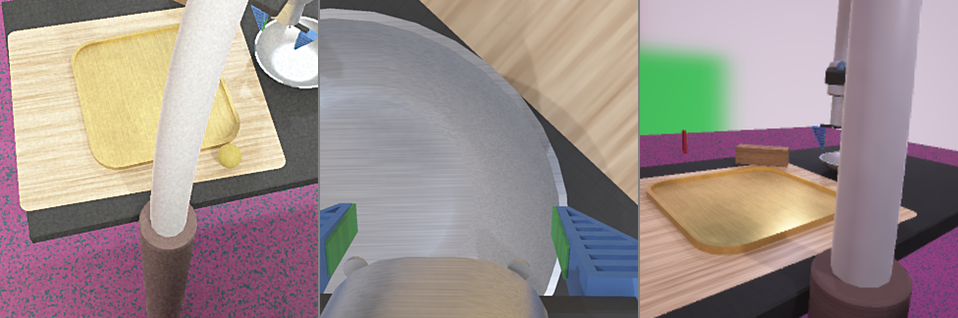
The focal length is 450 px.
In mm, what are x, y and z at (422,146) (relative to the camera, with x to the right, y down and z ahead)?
(-24, -5, 194)

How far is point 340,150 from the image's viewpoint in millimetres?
194

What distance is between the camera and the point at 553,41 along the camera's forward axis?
0.18 m

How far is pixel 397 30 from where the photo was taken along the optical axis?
0.501 ft

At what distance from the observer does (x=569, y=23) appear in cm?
18.1

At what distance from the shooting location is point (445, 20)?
0.596ft

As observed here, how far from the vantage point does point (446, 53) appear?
6.16 inches

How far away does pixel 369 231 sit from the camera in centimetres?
20.6

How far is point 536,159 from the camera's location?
0.561 ft

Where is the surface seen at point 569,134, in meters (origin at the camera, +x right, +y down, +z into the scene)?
(0.039, -0.011, 0.196)

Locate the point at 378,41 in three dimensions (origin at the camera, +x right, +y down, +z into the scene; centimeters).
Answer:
(-3.6, -4.2, 16.2)

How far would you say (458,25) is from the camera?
0.18m

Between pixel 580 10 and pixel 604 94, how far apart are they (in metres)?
0.04
